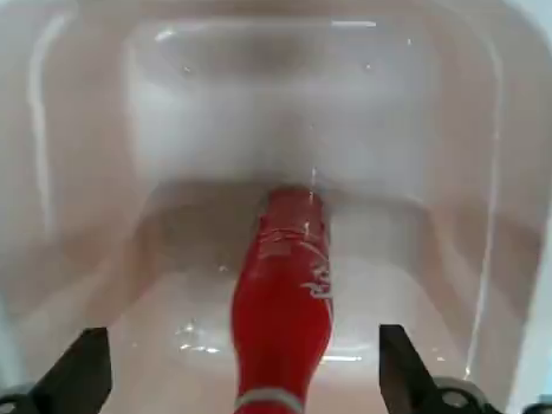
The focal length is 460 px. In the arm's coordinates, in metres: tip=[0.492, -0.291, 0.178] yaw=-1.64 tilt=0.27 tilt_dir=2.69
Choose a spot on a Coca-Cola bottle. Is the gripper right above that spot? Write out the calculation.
Coca-Cola bottle: pixel (281, 291)
Going straight down, the gripper lands at: (285, 165)
Gap right in the picture: about 0.007 m
Gap up in the picture: about -0.026 m
Picture right, in the arm's axes = (cos(yaw), sin(yaw)) = (cos(-1.64), sin(-1.64)) = (-0.069, -0.998)
Picture up, in the arm's axes = (-sin(yaw), cos(yaw)) = (0.998, -0.069)
Move = gap right * picture right + gap up * picture up = 0.007 * (-0.069, -0.998) + (-0.026) * (0.998, -0.069) = (-0.026, -0.005) m
Goal = tip + move = (0.492, -0.291) + (-0.026, -0.005) = (0.466, -0.296) m
Length of the move = sqrt((-0.026)^2 + (-0.005)^2) = 0.026 m
Lined up (within 0.02 m)? 0.026 >= 0.02, so no
